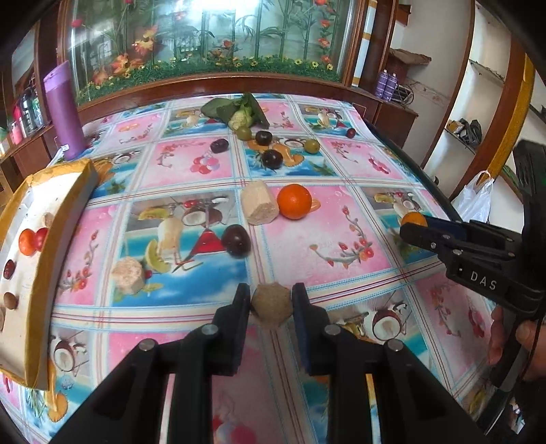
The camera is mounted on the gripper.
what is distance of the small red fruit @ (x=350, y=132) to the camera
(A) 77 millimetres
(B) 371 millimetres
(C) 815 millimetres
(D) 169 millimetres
B
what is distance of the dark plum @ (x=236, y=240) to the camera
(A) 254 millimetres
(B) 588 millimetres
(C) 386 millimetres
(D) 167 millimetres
D
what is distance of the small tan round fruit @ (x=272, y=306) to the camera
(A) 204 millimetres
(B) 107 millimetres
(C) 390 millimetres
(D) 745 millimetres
B
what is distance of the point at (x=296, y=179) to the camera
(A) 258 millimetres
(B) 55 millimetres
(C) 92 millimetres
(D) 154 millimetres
A
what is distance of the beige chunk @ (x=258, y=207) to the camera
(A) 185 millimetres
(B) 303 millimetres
A
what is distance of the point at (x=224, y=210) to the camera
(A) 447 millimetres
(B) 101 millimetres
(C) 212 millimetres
C
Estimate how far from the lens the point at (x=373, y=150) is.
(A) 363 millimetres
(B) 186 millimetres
A
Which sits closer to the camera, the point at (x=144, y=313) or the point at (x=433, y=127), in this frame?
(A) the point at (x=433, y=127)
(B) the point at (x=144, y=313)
B
